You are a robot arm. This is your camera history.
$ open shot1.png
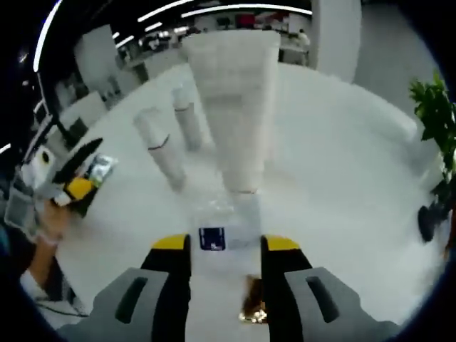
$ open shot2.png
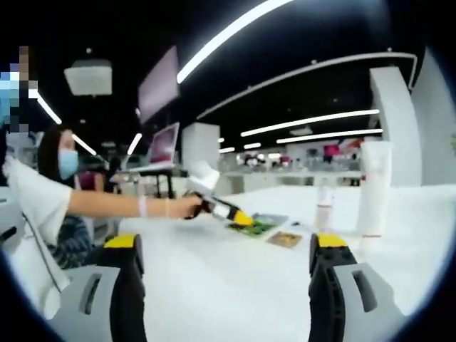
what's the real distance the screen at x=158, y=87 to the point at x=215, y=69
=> 238.5 cm
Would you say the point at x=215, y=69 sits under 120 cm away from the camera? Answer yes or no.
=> no
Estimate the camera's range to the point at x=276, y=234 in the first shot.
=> 17.7 cm
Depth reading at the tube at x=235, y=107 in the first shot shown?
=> 10.0 cm
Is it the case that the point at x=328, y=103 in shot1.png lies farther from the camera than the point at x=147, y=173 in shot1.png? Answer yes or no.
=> yes
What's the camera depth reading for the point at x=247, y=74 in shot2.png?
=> 267.1 cm
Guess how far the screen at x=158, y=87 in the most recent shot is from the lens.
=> 77.2 cm
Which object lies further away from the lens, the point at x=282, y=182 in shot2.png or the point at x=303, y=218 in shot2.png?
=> the point at x=282, y=182 in shot2.png
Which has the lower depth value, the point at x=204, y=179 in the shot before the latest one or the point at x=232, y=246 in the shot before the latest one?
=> the point at x=232, y=246 in the shot before the latest one
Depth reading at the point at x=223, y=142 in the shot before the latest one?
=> 12.7 cm
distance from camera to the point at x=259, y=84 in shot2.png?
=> 282.3 cm
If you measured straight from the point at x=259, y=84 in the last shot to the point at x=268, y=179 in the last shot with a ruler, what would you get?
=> 203.6 cm
